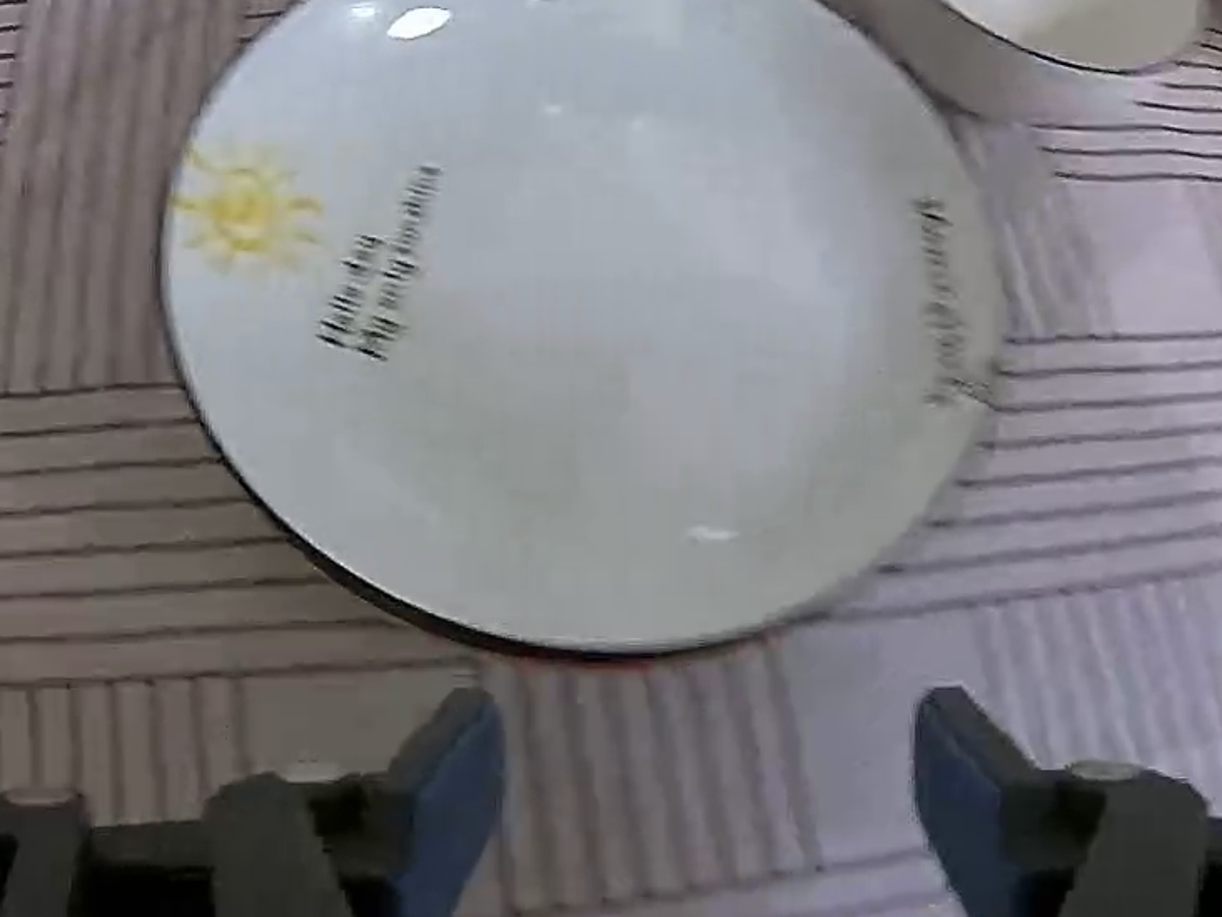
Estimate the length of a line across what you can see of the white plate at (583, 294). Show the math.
Real span ≈ 19.7 cm
Edge pixels: (164, 290), (999, 290)
Span in the image = 999 - 164 = 835 px
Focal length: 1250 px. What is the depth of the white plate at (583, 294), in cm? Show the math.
Distance = focal length * real span / span in the image = 1250 * 19.7 / 835 = 29.5 cm
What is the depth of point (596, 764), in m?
0.28
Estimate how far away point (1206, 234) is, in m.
0.40
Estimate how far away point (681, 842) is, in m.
0.28
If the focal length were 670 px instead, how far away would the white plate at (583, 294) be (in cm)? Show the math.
Distance = focal length * real span / span in the image = 670 * 19.7 / 835 = 15.8 cm
